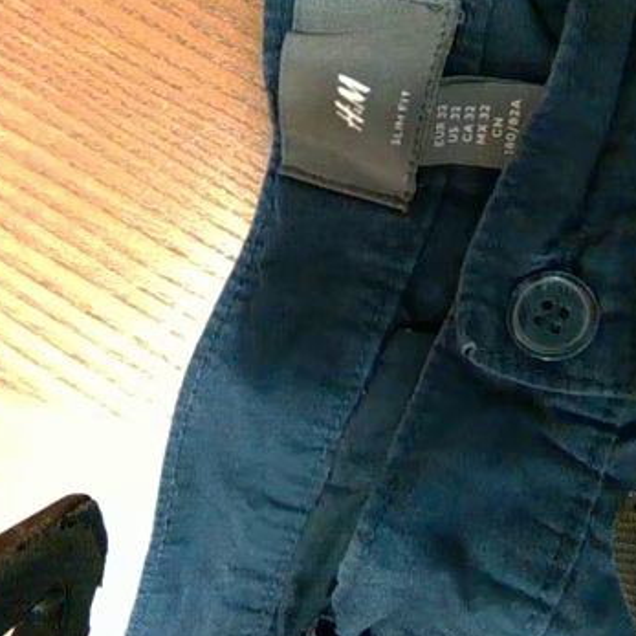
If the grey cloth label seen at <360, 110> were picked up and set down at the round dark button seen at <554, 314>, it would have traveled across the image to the right.
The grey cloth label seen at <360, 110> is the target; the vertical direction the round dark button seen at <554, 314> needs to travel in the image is up.
